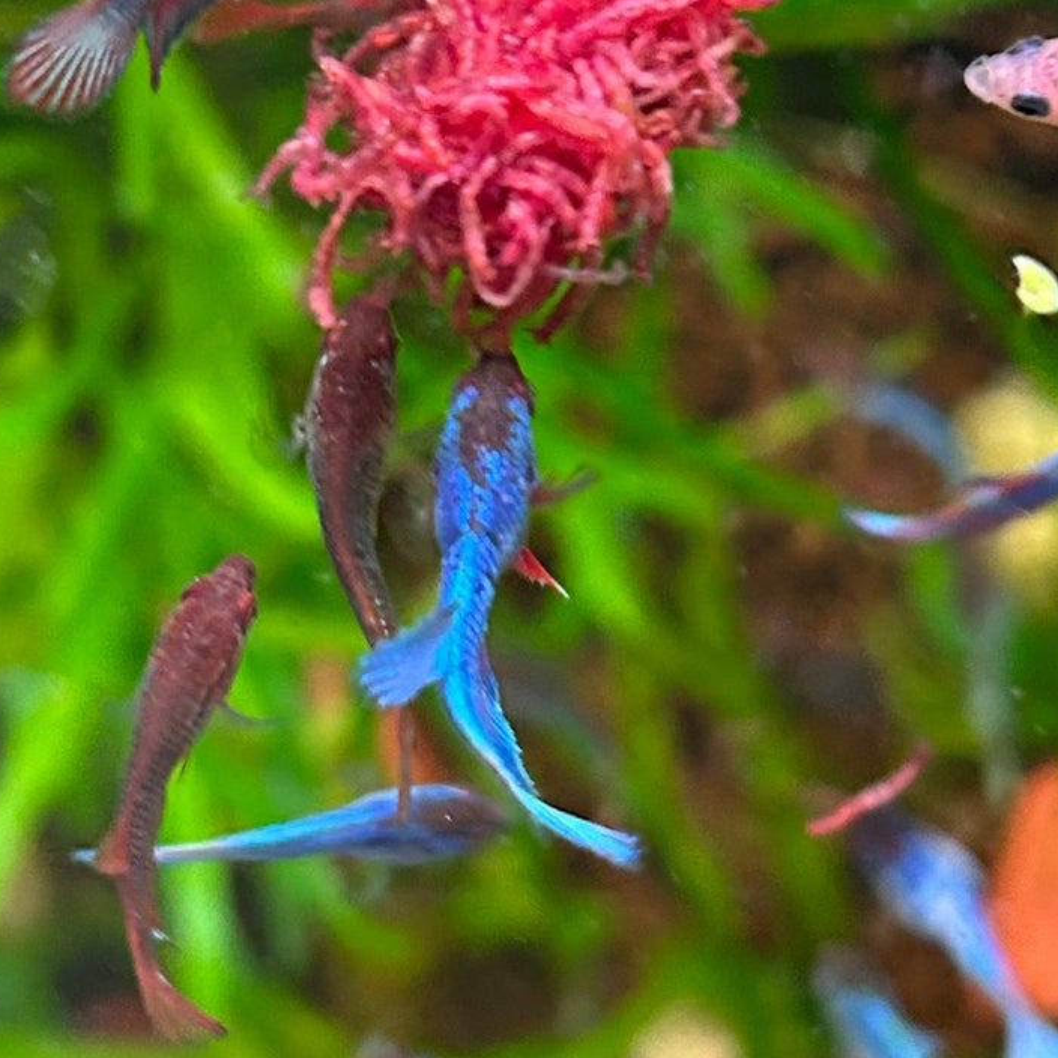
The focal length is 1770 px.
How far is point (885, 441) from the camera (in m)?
0.143
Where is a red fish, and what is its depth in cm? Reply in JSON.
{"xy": [161, 753], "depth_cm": 13.3}
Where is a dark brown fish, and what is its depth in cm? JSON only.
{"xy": [358, 474], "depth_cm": 13.0}
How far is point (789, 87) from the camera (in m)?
0.135
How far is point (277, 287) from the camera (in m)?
0.136
